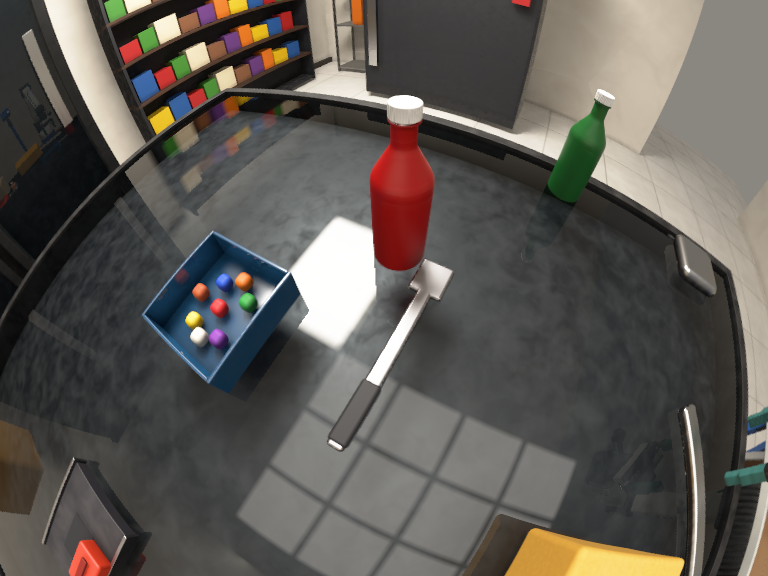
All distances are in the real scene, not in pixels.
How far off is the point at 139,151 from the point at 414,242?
0.89 m

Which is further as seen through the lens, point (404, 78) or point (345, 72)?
point (345, 72)

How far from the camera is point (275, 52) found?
2.21 meters

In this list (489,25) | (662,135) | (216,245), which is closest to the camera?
(216,245)

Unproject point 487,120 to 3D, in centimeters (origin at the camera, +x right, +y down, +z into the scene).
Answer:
(86.3, -139.7, 215.6)

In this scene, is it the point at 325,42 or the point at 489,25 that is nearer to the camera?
the point at 489,25

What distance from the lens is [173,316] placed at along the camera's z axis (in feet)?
1.19

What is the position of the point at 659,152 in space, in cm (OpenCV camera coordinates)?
(341.8, -168.1, 236.7)

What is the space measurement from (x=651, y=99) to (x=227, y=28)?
4.02 meters

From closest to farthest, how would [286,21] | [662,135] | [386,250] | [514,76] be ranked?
1. [386,250]
2. [514,76]
3. [286,21]
4. [662,135]

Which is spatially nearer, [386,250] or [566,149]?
[386,250]

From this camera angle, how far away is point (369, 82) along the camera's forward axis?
2.36 m

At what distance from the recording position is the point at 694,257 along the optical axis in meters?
0.38

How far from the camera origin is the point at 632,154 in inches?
87.05

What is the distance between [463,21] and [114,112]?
272.7 centimetres

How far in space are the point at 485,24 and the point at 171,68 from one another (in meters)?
2.33

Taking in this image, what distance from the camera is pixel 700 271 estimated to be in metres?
0.36

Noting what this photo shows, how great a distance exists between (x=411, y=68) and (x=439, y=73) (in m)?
0.25

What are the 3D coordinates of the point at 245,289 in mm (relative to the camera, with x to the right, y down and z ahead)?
(-184, 2, 373)

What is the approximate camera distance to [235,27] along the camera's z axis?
1764mm

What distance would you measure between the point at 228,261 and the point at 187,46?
2592mm

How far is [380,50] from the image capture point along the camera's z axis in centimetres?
203.7

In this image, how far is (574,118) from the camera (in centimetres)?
241.4
